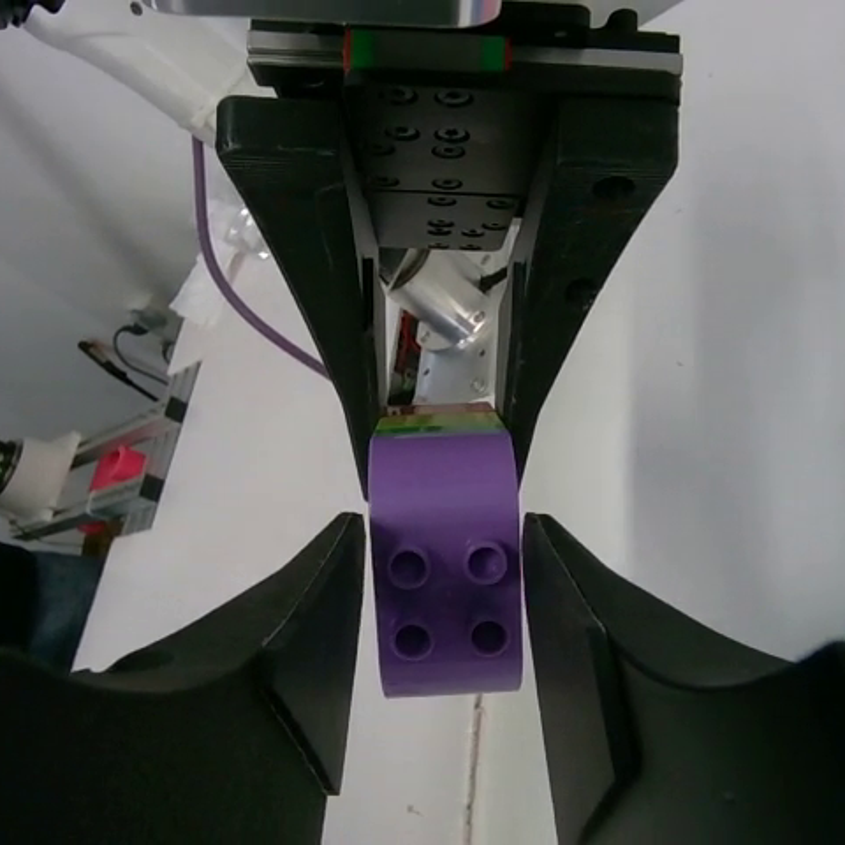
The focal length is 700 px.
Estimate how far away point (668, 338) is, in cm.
45.3
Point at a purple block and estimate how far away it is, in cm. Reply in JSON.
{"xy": [440, 564], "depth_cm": 14.6}
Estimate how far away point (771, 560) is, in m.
0.35
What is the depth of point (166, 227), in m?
1.16
